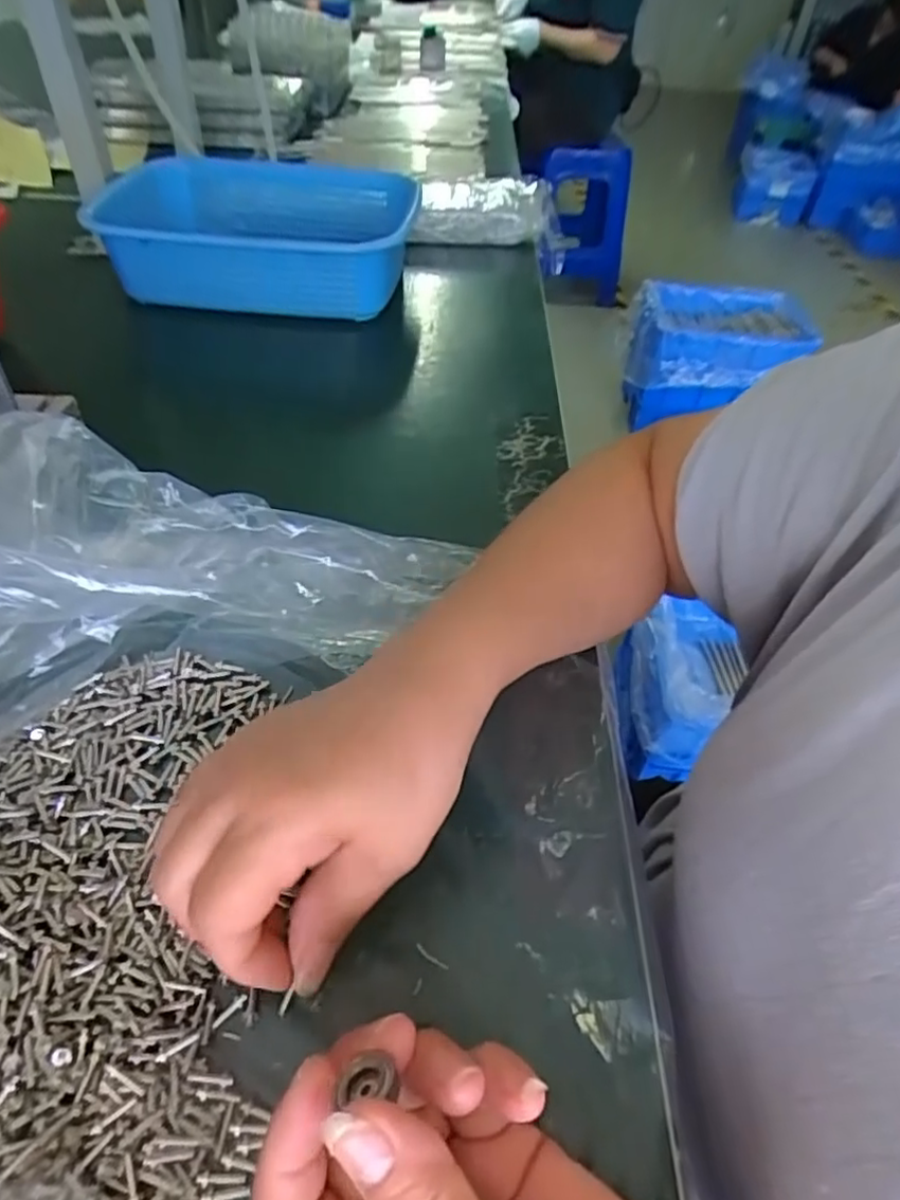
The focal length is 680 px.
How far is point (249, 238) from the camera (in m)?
0.631
